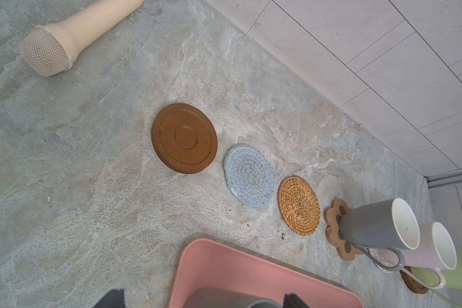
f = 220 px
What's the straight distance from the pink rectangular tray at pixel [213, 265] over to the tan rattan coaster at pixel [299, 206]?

Approximately 21.0 cm.

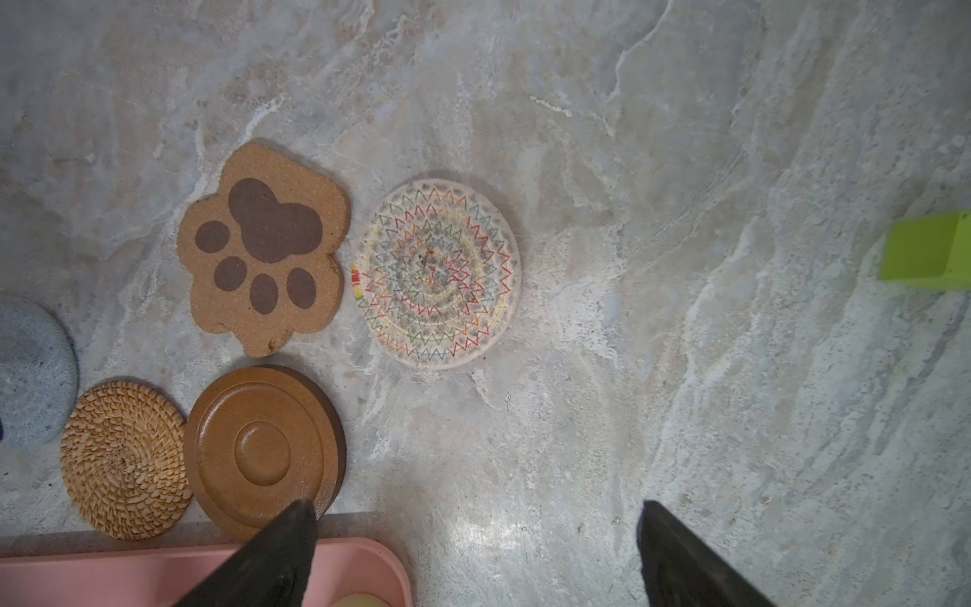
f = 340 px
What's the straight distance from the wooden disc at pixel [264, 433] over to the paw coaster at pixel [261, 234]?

Approximately 12.5 cm.

